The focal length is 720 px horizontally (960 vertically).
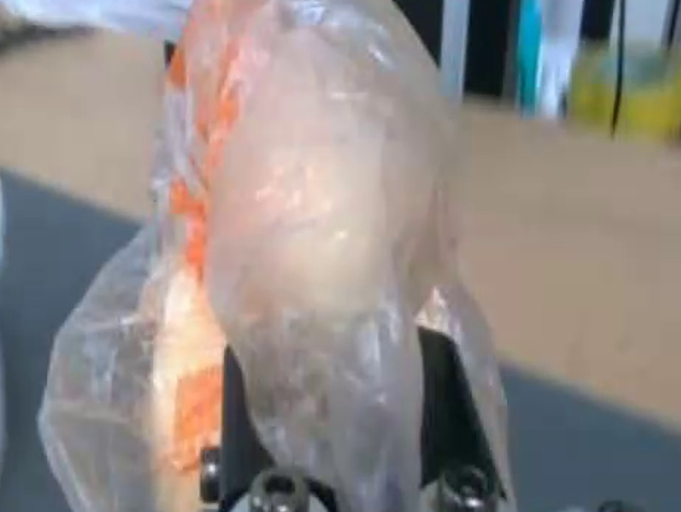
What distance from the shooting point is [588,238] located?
46.2 cm

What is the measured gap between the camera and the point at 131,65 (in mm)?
709

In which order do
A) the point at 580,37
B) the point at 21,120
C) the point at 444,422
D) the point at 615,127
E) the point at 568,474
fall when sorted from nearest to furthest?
the point at 444,422 → the point at 568,474 → the point at 21,120 → the point at 615,127 → the point at 580,37

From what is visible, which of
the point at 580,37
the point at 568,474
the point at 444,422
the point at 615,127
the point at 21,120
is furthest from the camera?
the point at 580,37

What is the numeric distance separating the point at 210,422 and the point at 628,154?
0.482 metres

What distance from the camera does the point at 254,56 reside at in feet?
0.444

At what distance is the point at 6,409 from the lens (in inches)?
13.55

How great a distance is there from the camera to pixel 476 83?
773 millimetres

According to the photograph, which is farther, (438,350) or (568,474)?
(568,474)

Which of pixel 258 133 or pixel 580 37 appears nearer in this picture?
pixel 258 133

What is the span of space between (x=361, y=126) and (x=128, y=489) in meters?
0.067

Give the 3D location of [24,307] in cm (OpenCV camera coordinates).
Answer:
(-18.7, 2.3, 40.7)

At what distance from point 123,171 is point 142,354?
0.428m

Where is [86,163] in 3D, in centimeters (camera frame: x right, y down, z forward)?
(-20.0, -5.5, 55.1)

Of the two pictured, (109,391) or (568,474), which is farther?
(568,474)

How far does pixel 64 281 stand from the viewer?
1.398ft

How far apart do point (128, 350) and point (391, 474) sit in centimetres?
6.0

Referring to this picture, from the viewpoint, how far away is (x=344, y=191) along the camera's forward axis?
0.118 m

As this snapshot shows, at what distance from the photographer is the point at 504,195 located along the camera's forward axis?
0.504 metres

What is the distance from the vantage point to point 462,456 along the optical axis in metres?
0.108

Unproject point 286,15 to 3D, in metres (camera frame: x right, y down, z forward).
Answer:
(-0.010, -0.034, 0.137)

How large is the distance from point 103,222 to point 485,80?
0.442 m

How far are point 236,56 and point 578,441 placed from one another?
24.8cm
